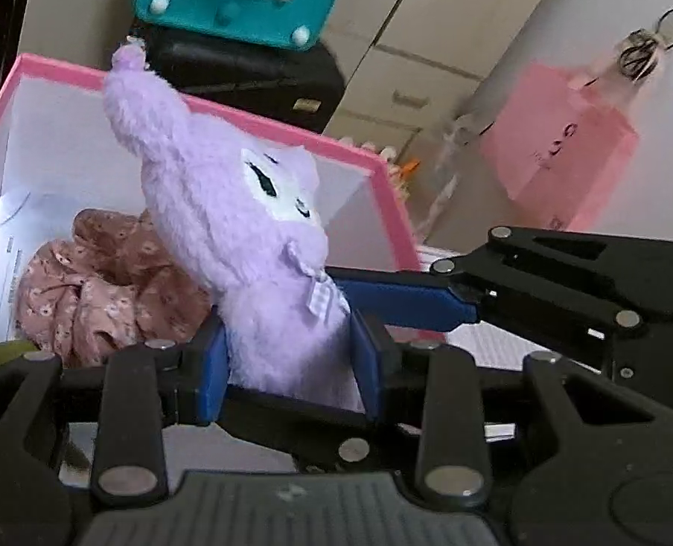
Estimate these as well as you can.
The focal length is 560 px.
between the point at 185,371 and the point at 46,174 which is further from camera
the point at 46,174

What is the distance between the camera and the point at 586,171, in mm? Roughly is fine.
929 millimetres

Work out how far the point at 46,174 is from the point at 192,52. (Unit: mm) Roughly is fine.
541 millimetres

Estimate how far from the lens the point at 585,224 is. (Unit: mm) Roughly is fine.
971 millimetres

